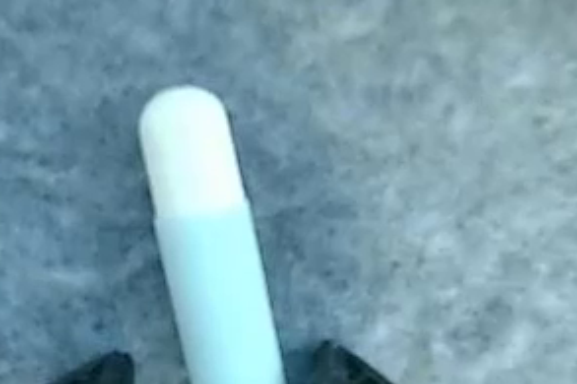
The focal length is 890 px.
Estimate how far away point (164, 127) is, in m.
0.114
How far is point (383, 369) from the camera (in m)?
0.125
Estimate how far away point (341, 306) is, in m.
0.123
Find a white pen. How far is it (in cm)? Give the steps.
Pixel: (207, 247)
Opposite edges: (189, 378), (280, 358)
Apparent size = √((280 - 189)² + (378 - 358)²) = 93 px
Actual size ≈ 1.3 cm
Distance from the camera = focal length × actual size / apparent size = 890 × 1.3 / 93 = 12.4 cm
